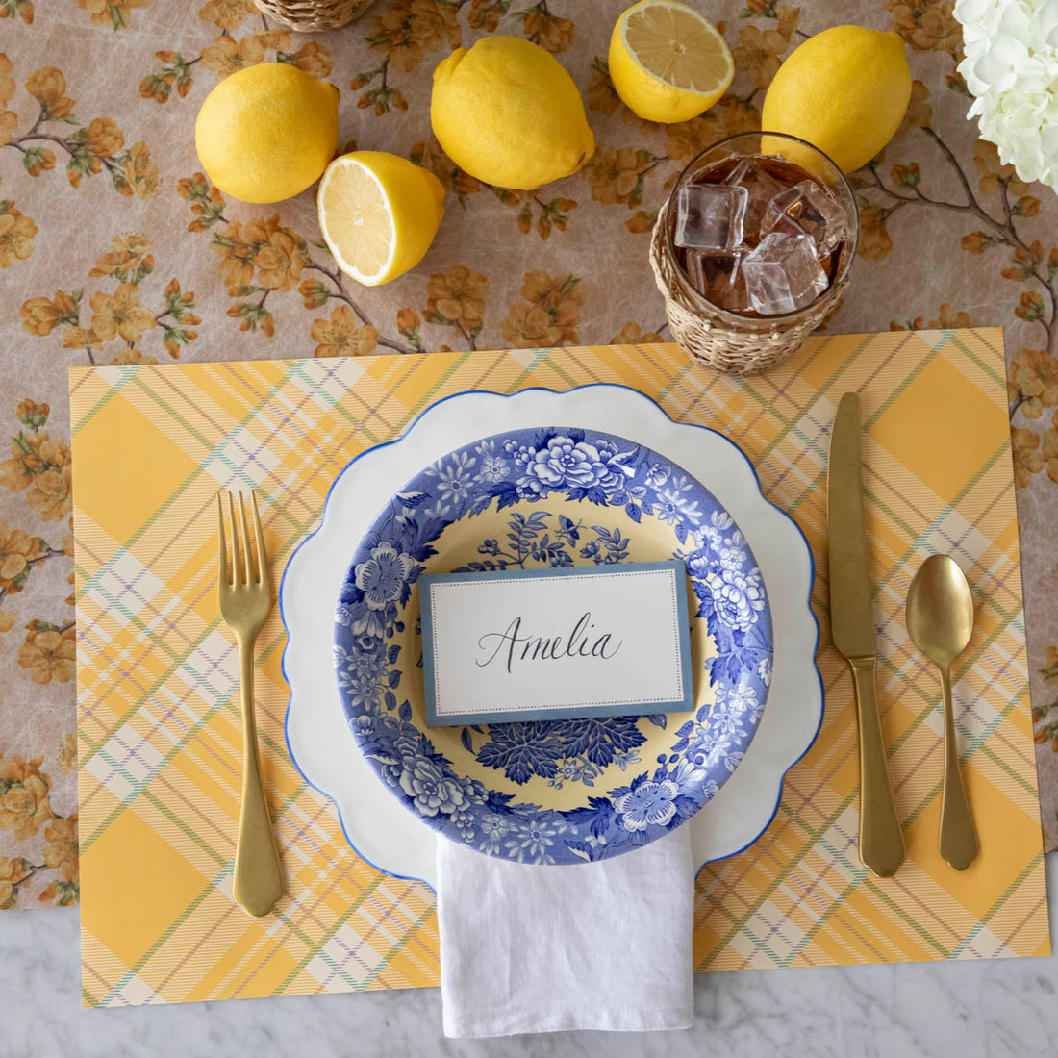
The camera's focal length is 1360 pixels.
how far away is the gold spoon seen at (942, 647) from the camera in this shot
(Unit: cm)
About 66.2 centimetres.
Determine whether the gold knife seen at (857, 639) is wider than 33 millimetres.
No.
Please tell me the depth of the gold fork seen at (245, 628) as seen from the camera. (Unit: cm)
About 65.8 centimetres.
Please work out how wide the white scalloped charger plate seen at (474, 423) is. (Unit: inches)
About 9.8 inches.
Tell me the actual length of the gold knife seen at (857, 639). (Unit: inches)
About 9.1 inches.
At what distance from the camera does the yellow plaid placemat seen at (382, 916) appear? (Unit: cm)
About 65.9 centimetres.
